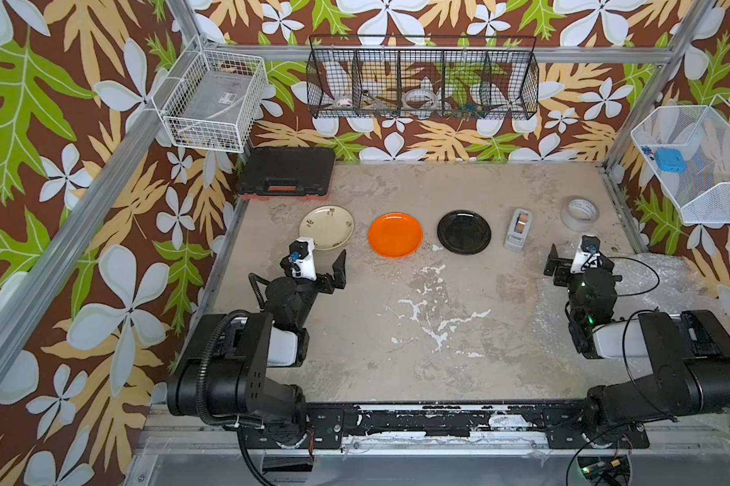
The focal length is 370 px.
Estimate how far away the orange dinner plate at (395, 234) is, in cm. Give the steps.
Edge pixels: (366, 234), (424, 234)
Physical size ≈ 16.4 cm
Apparent size = 424 − 366 = 58 px
Distance from the camera = focal length × physical size ÷ apparent size = 370 × 16.4 ÷ 58 = 104.6 cm
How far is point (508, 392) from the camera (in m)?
0.80
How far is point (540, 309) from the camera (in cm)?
88.9
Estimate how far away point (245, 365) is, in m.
0.45
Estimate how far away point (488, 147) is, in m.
1.22
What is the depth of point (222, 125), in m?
0.78
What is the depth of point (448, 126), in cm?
116.1
